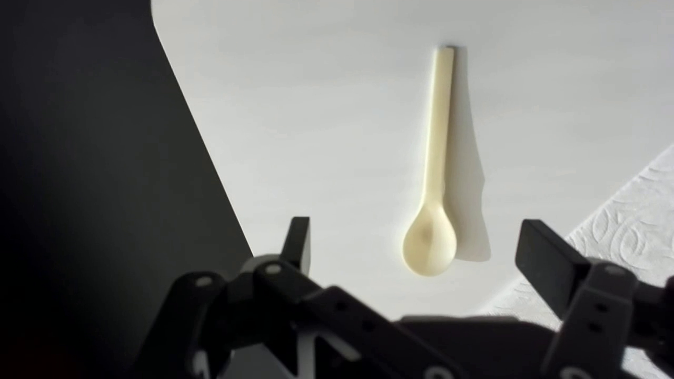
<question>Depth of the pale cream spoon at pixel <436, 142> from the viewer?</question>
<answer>~9 inches</answer>
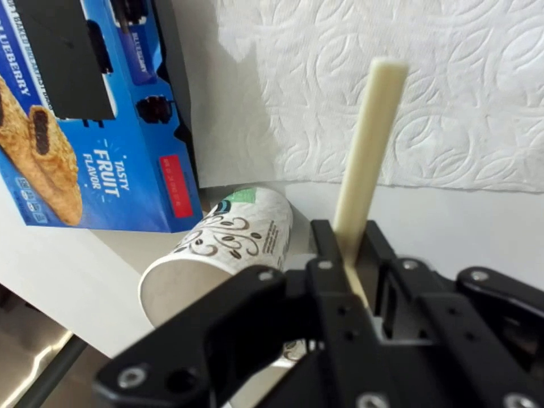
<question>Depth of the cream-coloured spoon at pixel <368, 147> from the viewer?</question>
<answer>~5 inches</answer>
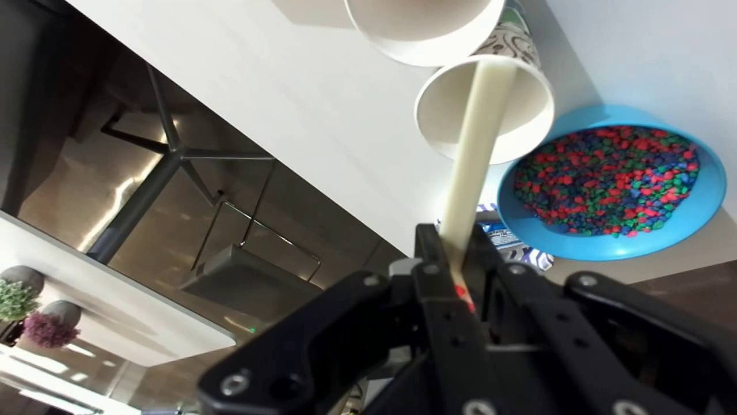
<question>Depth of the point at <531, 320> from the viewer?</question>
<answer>~4 inches</answer>
